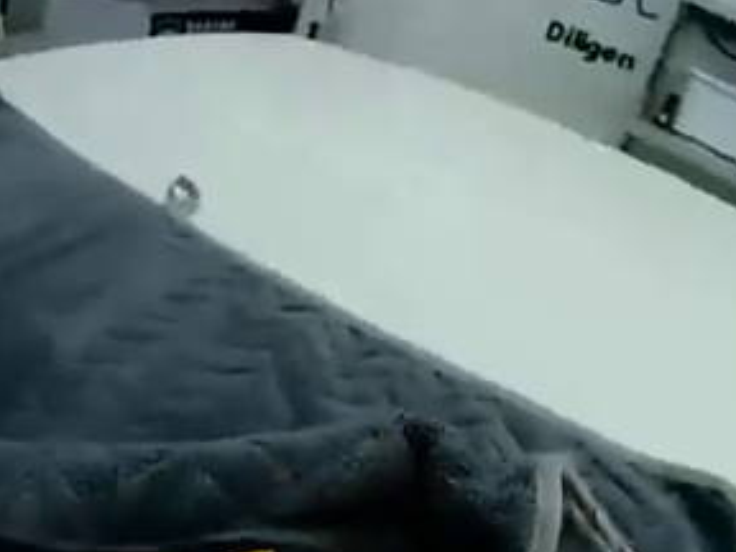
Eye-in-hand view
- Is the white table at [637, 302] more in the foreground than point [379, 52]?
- yes
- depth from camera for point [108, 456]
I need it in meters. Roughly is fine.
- Depth: 0.13 m.
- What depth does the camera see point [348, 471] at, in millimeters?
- 140 mm.
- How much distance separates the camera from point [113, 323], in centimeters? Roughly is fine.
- Roughly 22 cm.
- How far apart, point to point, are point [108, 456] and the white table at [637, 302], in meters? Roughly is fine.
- About 0.35 m.
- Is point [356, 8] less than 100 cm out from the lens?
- no
